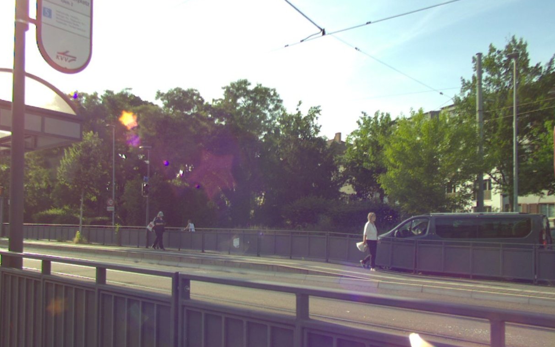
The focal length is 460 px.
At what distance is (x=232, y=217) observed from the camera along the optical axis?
3525 centimetres

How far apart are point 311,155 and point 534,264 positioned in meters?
24.4

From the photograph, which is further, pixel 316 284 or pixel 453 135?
pixel 453 135

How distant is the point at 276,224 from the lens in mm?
32869

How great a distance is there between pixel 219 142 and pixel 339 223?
10.4m

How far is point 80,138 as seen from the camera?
6.03 m

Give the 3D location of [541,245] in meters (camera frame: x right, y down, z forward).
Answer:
(6.38, 1.72, 11.83)

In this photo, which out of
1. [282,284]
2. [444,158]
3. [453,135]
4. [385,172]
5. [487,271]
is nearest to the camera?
[282,284]

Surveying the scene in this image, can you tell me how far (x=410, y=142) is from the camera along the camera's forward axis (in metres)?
26.7

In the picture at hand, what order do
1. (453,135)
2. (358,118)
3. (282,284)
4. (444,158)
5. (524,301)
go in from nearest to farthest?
(524,301)
(282,284)
(453,135)
(444,158)
(358,118)

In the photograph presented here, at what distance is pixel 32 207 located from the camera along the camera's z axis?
5064 centimetres

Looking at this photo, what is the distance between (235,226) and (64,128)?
29694mm

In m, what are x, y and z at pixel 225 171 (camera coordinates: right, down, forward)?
(-3.61, -0.10, 31.34)

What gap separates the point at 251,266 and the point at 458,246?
20.4 ft

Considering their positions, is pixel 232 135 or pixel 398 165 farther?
pixel 232 135

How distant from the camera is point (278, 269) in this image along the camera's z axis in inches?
499

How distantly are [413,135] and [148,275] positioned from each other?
19.4 m

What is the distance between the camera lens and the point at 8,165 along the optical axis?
11.8 feet

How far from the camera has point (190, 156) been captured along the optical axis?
3255cm

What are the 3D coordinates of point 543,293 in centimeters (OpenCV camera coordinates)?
(523, 234, 957)

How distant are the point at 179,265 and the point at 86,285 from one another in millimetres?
4740

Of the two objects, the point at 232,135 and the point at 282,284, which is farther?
the point at 232,135

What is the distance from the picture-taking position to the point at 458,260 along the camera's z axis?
42.0 ft
